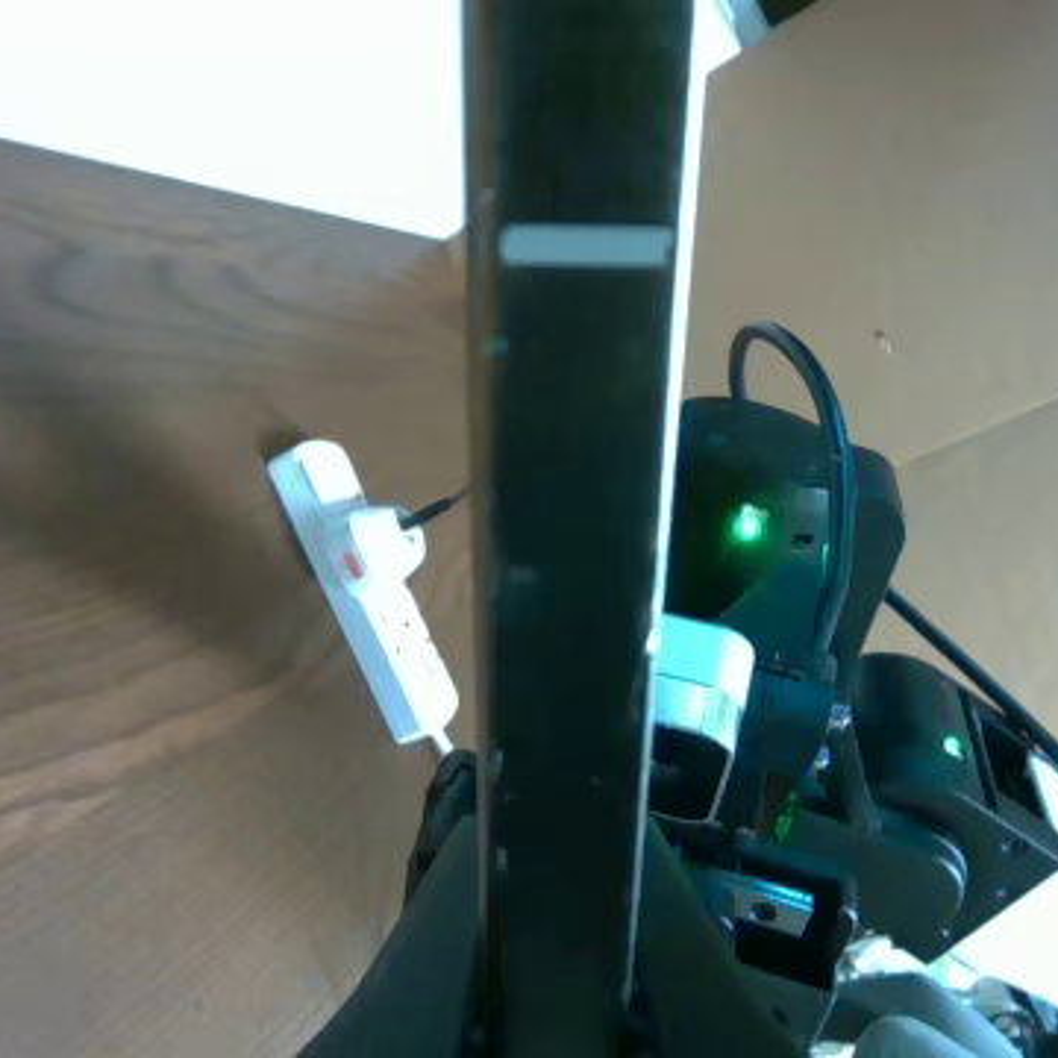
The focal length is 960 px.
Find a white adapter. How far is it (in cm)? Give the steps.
Location: (362, 548)
Endpoints: (315, 443), (448, 718)
Span in pixels = √((448 − 315)² + (718 − 443)²) = 305 px
Physical span ≈ 20.1 cm
Depth = focal length × physical span / span in pixels = 960 × 20.1 / 305 = 63.3 cm
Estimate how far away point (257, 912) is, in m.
0.471
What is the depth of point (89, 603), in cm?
45.7
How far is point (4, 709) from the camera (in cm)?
40.0
